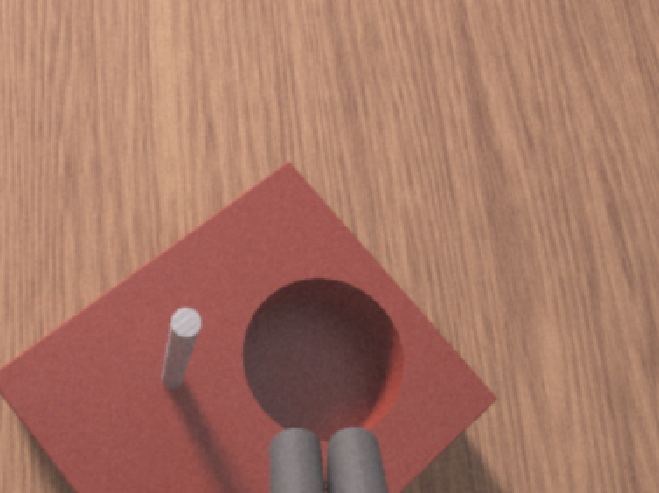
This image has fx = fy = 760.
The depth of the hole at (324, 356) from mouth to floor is 2.2 cm.
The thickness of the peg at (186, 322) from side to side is 0.6 cm.
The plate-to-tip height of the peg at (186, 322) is 6.0 cm.
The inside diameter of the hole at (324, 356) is 4.5 cm.
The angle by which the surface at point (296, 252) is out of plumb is 90 deg.
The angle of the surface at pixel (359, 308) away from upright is 0 deg.
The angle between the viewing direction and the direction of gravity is 25 deg.
